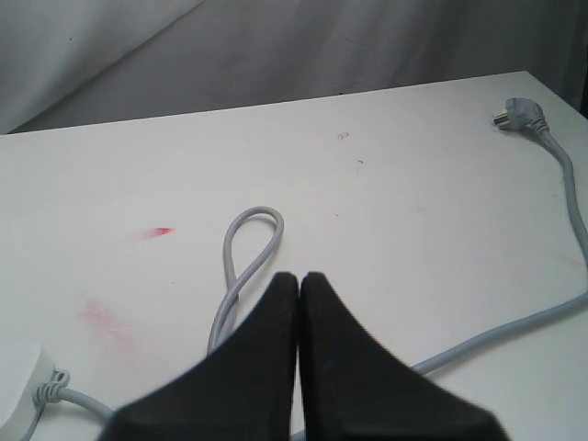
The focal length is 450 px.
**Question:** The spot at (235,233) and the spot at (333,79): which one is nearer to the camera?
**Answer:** the spot at (235,233)

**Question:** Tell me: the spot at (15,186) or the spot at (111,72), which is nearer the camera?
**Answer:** the spot at (15,186)

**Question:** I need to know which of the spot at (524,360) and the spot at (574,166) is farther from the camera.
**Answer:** the spot at (574,166)

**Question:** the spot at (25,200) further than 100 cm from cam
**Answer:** no

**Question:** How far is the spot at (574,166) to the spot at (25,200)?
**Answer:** 58.4 cm

